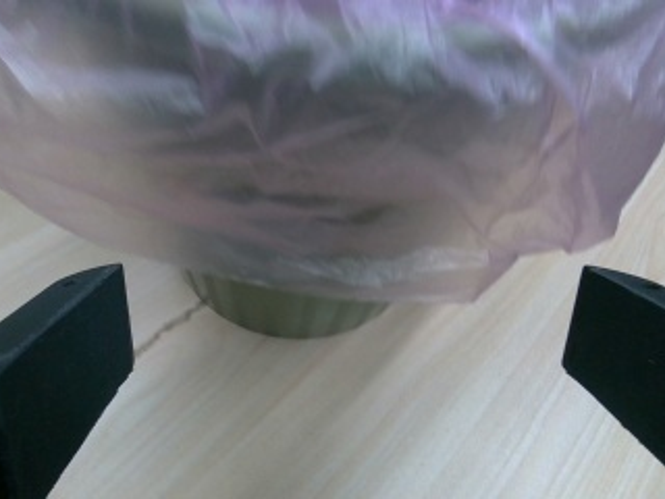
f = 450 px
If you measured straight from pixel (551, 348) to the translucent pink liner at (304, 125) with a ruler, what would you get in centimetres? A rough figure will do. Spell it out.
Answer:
twenty-four centimetres
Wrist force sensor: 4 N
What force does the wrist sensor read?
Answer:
4 N
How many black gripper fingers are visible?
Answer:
Two fingers
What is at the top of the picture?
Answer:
It is a thin, see-through pinkish-purple plastic bag or liner.
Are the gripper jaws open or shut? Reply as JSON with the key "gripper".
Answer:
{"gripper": "open"}
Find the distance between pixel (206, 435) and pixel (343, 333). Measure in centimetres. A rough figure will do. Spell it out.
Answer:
nine centimetres
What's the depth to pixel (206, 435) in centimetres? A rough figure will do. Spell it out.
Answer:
twenty-three centimetres
